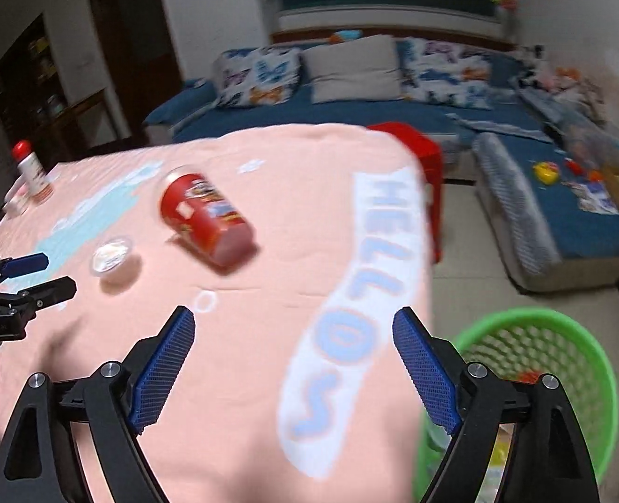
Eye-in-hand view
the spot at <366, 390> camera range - 20.7 cm
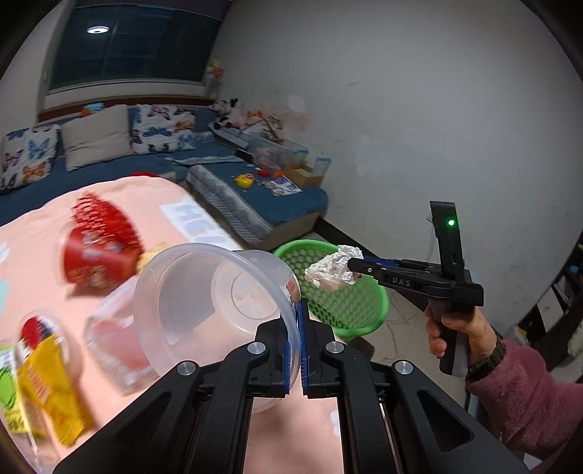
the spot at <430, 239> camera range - 135.6 cm
